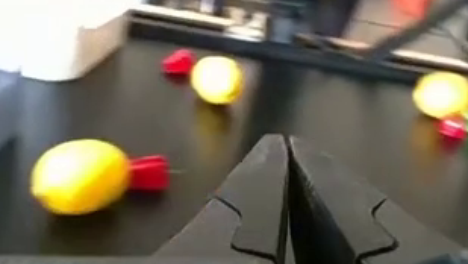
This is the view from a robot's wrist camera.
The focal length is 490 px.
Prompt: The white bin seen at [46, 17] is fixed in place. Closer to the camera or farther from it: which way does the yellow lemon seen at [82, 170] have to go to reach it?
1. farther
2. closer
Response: 1

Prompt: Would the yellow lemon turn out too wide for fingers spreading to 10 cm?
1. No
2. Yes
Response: 1

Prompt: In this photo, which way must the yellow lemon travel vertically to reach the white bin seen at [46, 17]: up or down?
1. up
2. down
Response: 1

